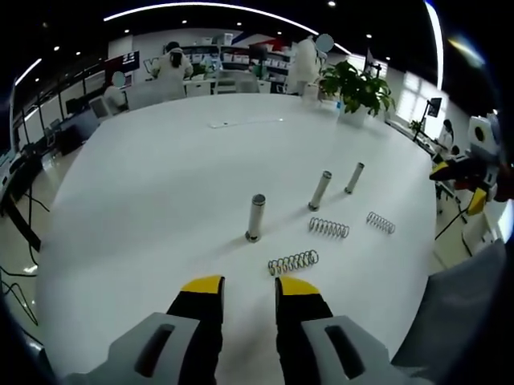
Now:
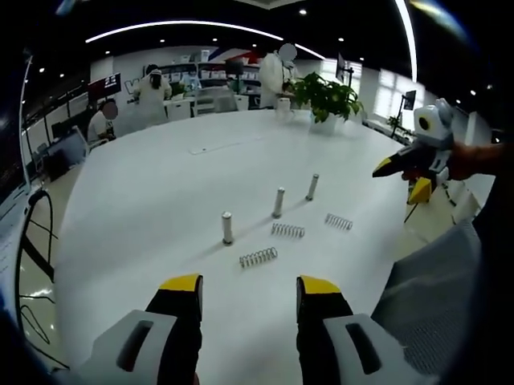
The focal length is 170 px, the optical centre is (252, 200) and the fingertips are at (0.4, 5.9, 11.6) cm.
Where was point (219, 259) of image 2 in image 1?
[242, 258]
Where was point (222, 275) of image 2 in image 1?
[246, 277]
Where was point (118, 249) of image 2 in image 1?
[116, 232]
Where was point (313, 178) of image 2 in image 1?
[357, 167]
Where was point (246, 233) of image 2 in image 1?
[275, 227]
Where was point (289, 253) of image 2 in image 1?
[330, 257]
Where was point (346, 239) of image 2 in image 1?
[387, 244]
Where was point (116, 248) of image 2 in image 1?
[115, 231]
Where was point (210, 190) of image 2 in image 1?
[232, 168]
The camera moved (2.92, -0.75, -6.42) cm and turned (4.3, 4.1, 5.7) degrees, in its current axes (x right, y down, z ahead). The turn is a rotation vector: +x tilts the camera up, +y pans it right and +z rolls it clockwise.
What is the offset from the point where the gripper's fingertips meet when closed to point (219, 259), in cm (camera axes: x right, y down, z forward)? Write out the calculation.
Same point in image 1: (242, 258)
Lens distortion: too large to triangulate
Depth ~ 22.5 cm
Right of the camera ~ -4.6 cm
Down from the camera ~ 8.3 cm
From the fingertips = (right, down, depth) - fingertips = (-4.6, 8.3, 22.5) - (0.4, 5.9, 11.6) = (-5.0, 2.4, 10.9) cm
Between the fingers? no
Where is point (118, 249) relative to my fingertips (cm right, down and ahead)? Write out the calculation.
Same point in image 1: (116, 232)
Lens distortion: too large to triangulate
Depth ~ 21.1 cm
Right of the camera ~ -22.5 cm
Down from the camera ~ 8.2 cm
From the fingertips = (right, down, depth) - fingertips = (-22.5, 8.2, 21.1) - (0.4, 5.9, 11.6) = (-22.9, 2.3, 9.5) cm
Between the fingers? no
